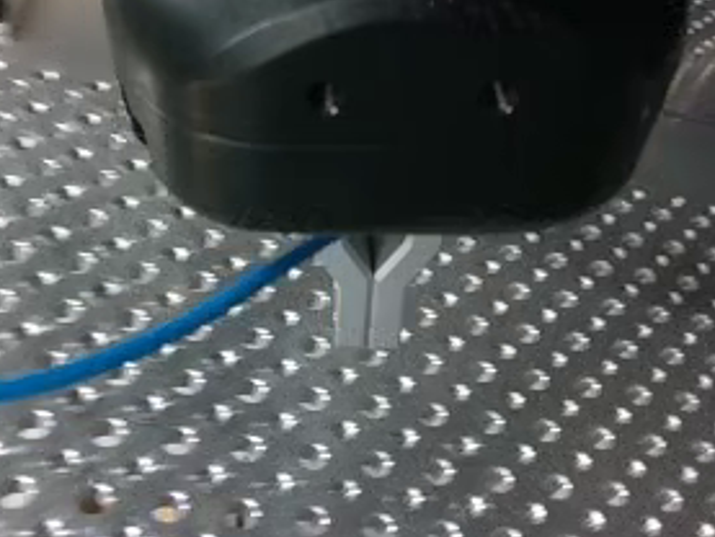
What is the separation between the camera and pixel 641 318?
1.028 ft

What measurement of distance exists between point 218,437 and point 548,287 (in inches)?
5.82

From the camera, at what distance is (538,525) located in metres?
0.241

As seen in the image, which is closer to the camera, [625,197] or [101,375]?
[101,375]

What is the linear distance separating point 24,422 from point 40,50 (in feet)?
0.555

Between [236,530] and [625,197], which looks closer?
[236,530]

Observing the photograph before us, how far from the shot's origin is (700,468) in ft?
0.899

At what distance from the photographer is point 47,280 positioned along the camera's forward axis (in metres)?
0.246

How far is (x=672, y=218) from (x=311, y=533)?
9.15 inches

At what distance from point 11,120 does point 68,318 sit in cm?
9.4

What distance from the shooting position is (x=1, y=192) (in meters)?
0.262

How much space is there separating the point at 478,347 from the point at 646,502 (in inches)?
2.86

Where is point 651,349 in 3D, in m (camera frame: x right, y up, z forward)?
(0.111, -0.031, 0.304)

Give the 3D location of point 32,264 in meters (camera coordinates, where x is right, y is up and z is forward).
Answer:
(-0.104, 0.001, 0.247)

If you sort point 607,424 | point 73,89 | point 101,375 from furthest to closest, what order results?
point 73,89 > point 607,424 > point 101,375

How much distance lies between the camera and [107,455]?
0.214 meters

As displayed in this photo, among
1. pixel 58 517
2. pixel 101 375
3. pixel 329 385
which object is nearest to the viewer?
pixel 58 517

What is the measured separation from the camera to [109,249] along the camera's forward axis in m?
0.260

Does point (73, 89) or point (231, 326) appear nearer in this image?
point (231, 326)

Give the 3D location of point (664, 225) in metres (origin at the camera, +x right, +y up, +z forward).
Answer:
(0.135, 0.019, 0.357)

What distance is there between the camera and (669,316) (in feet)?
1.046

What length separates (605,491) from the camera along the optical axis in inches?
10.08

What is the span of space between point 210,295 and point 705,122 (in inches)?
11.73
